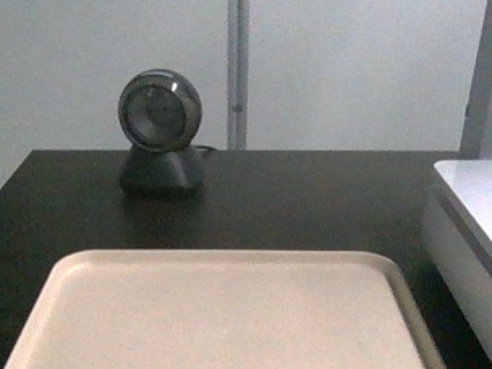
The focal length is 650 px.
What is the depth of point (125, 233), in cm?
65.7
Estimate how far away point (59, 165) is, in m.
0.82
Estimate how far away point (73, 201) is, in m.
0.72
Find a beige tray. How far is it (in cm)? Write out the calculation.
Location: (133, 335)
Edge pixels: (20, 335), (431, 339)
Size in the image = sqrt((431 - 20)^2 + (339 - 335)^2) = 411 px
True size: about 30.2 cm
Distance from the camera = focal length * true size / size in the image = 650 * 30.2 / 411 = 47.8 cm
